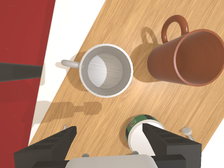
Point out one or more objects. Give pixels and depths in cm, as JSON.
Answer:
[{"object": "mug", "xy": [104, 70], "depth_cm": 23.7}, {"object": "bolt", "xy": [188, 133], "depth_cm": 25.5}, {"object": "can", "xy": [138, 136], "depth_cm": 22.7}]

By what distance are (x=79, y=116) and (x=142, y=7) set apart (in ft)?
0.88

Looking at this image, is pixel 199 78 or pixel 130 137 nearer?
pixel 199 78

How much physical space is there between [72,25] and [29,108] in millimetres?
970

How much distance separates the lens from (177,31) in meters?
0.24

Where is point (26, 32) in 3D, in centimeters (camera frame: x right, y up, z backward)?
(-65.4, 39.2, -85.2)

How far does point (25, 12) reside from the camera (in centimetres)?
83.5

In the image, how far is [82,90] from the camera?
242 millimetres

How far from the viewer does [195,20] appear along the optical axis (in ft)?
0.80

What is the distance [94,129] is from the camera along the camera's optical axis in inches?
10.01

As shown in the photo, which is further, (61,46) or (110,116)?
(110,116)

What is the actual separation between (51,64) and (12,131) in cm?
108.0

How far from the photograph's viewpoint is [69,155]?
0.26 meters

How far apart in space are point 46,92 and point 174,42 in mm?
257

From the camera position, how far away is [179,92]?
26.1 cm

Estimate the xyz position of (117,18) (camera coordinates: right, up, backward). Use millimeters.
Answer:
(11, 135, -231)

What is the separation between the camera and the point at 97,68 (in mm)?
235

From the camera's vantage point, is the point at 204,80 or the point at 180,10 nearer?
the point at 204,80
